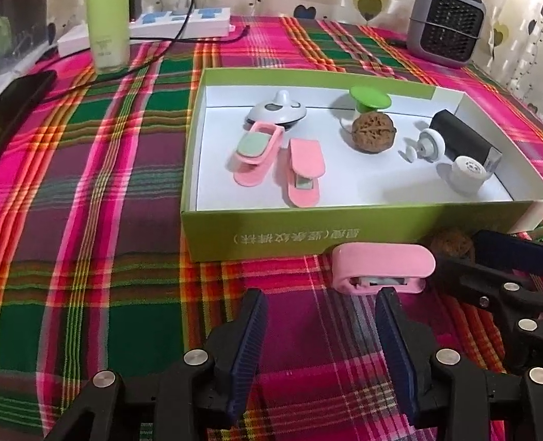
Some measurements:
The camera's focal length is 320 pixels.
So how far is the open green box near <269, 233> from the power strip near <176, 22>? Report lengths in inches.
The open green box near <269, 233> and the power strip near <176, 22> are 13.8in apart.
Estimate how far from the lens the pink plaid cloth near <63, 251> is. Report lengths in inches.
Looking through the camera, the pink plaid cloth near <63, 251> is about 5.9in away.
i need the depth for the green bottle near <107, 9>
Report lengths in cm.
The green bottle near <107, 9> is at a depth of 23.4cm.
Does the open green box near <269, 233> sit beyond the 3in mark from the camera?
Yes
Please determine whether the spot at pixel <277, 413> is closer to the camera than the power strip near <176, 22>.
Yes
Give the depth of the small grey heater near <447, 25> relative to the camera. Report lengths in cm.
From the lens, the small grey heater near <447, 25> is about 34.4cm away.
